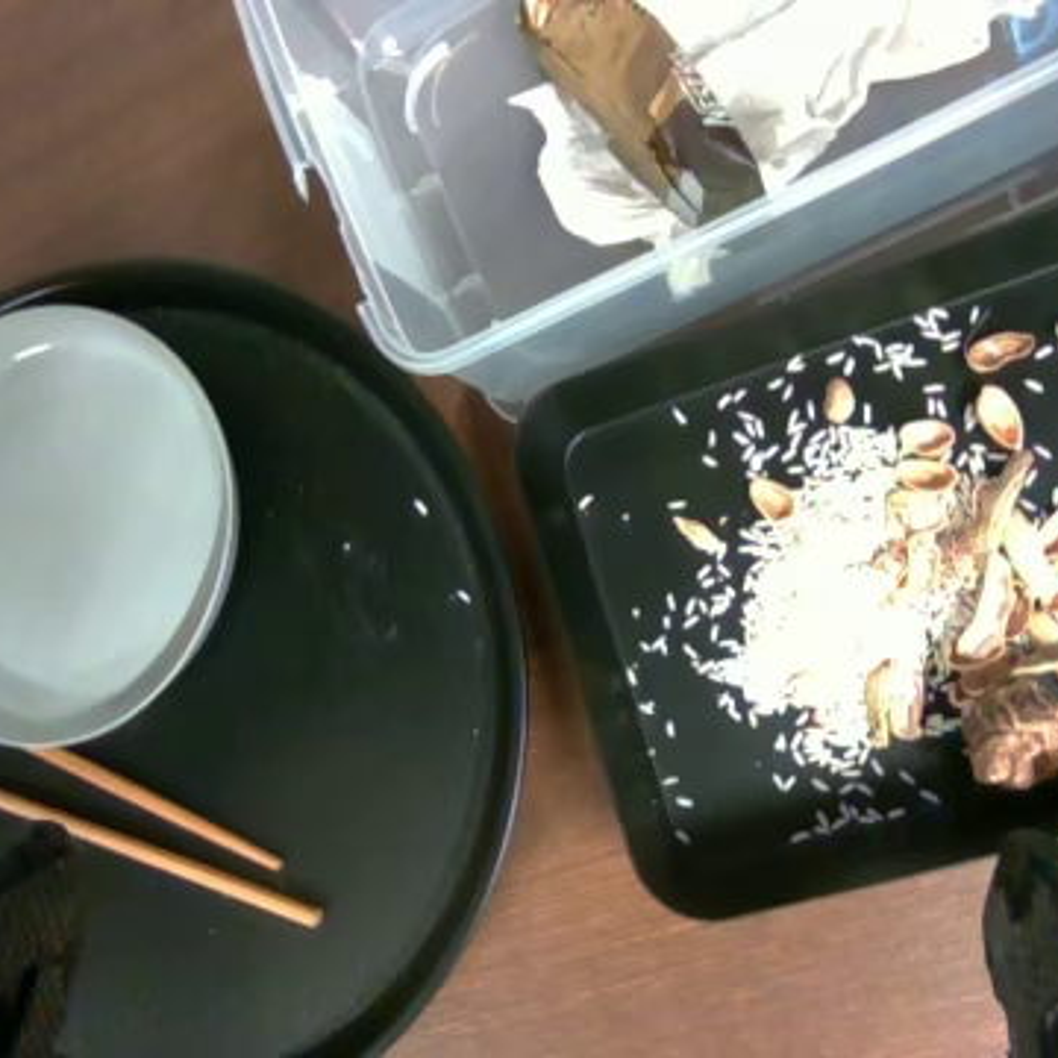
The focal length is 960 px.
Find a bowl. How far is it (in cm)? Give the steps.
Position in the image: (51, 486)
Edge pixels: (48, 307), (48, 745)
Size in the image = 745 - 307 = 438 px
True size: about 18.9 cm
Depth = focal length * true size / size in the image = 960 * 18.9 / 438 = 41.4 cm
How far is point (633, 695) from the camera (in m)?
0.35
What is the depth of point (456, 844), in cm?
36.7
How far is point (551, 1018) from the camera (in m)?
0.35
